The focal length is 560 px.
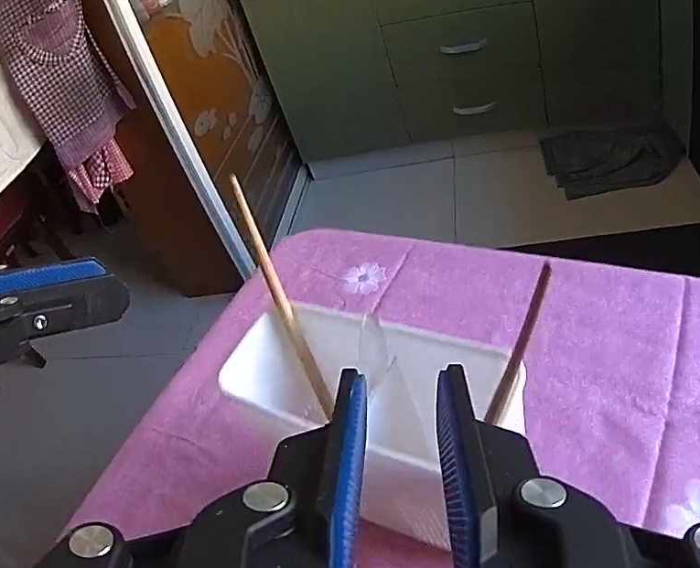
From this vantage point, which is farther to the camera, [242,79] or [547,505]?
[242,79]

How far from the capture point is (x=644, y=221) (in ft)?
4.709

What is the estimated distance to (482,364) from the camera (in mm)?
247

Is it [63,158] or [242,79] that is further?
[242,79]

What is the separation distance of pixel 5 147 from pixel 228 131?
63.9cm

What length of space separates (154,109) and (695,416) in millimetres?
1231

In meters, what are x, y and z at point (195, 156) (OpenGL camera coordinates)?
(-0.383, 0.308, -1.327)

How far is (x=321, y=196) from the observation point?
1966 mm

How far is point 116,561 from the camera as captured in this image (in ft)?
0.227

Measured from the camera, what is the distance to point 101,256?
7.036ft

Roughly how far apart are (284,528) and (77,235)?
2.592 m

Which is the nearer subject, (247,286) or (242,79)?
(247,286)

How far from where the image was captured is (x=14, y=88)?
1125 mm

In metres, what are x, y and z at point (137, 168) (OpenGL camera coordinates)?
(-0.570, 0.299, -1.409)

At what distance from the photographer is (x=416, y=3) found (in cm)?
150.1

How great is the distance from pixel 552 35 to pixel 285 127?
37.63 inches

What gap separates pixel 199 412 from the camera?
477mm

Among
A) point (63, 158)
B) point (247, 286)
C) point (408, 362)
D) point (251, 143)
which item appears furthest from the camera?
point (251, 143)

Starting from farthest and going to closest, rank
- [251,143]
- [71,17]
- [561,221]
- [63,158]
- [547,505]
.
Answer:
1. [251,143]
2. [561,221]
3. [63,158]
4. [71,17]
5. [547,505]

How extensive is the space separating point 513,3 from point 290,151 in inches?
36.22

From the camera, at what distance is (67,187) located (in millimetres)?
2320

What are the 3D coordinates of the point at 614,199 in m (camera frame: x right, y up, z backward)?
(0.782, 0.245, -1.530)

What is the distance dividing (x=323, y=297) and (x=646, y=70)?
5.033 ft
